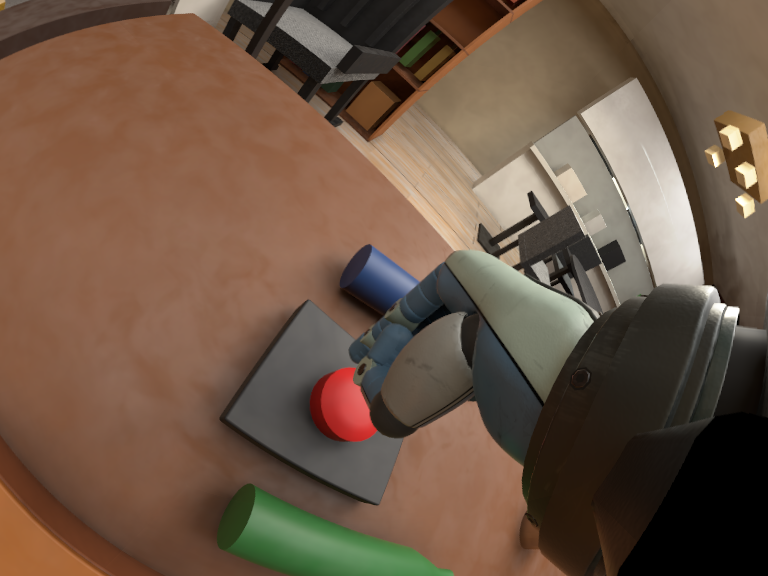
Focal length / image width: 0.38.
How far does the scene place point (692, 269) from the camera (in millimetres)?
2604

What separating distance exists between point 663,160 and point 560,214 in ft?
7.039

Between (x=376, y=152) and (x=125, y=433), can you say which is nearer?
(x=125, y=433)

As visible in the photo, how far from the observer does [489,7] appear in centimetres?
135.2

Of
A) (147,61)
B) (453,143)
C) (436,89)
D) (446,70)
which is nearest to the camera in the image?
(147,61)

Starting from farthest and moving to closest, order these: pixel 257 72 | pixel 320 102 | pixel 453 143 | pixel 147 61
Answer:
pixel 453 143 > pixel 320 102 > pixel 257 72 > pixel 147 61

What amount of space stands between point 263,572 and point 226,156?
355 millimetres

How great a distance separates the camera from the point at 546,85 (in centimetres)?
282.9

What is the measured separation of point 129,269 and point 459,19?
253.1cm

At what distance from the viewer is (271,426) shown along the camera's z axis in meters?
0.158

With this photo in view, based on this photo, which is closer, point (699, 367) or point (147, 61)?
point (699, 367)

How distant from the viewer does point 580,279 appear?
80.12 inches

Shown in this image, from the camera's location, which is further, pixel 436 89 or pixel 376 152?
pixel 436 89

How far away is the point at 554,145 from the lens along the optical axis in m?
2.696

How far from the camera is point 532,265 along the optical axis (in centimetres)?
200.3

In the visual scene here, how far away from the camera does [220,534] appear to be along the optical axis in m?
0.108

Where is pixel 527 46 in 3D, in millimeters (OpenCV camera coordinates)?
(1873, -3152, 2571)

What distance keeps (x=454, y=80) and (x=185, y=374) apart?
4.391 metres

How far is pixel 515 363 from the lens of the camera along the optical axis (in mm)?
56

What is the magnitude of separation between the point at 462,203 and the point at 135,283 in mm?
3028

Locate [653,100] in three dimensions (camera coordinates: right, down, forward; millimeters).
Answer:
(3736, -2599, 2197)

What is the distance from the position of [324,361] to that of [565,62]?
4501mm

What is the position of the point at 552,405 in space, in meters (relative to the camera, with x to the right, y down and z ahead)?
(0.030, 0.021, 0.043)
